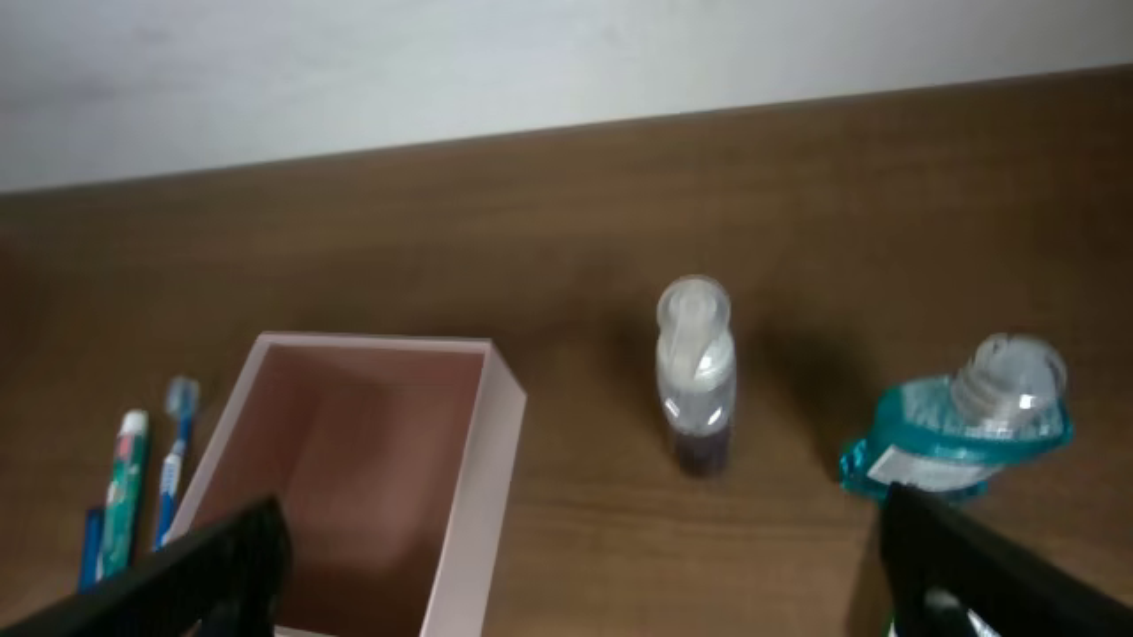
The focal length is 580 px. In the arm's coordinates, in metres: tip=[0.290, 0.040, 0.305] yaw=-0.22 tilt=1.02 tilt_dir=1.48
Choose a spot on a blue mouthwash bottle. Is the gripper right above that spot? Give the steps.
Blue mouthwash bottle: at (965, 423)
Where the gripper would land: below the picture
Gap right in the picture ≈ 0.150 m
Gap up in the picture ≈ 0.079 m
Picture right, in the arm's axes = (cos(yaw), sin(yaw)) = (cos(-0.22), sin(-0.22)) = (0.976, -0.218)
Picture up, in the arm's axes = (-sin(yaw), cos(yaw)) = (0.218, 0.976)
Move = gap right × picture right + gap up × picture up = 0.150 × (0.976, -0.218) + 0.079 × (0.218, 0.976) = (0.164, 0.044) m
Target = tip + move = (0.290, 0.040) + (0.164, 0.044) = (0.454, 0.084) m
Length of the move = √(0.164² + 0.044²) = 0.170 m
Lined up (within 0.02 m)? 0.170 ≥ 0.02, so no
